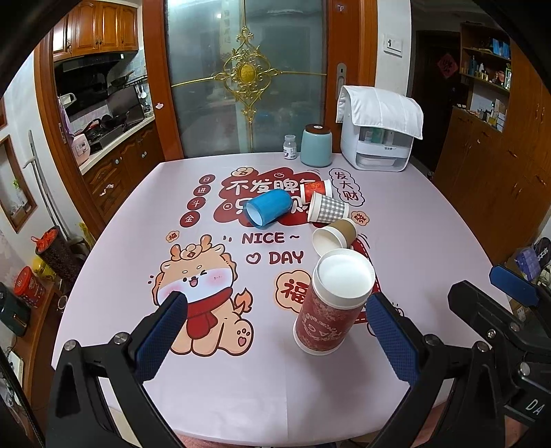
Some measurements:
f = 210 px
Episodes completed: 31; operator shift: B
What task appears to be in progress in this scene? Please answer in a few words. Gathering or stacking cups
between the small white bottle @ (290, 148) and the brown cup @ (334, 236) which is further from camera The small white bottle.
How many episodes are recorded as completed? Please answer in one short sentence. A total of 31 episodes have been completed.
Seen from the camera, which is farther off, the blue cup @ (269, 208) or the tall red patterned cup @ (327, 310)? The blue cup.
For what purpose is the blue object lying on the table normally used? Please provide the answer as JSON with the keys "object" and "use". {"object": "blue cup", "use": "holding beverages for drinking"}
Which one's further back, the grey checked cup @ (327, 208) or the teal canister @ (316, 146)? The teal canister.
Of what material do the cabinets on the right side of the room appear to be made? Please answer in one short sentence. The cabinets appear to be made of wood.
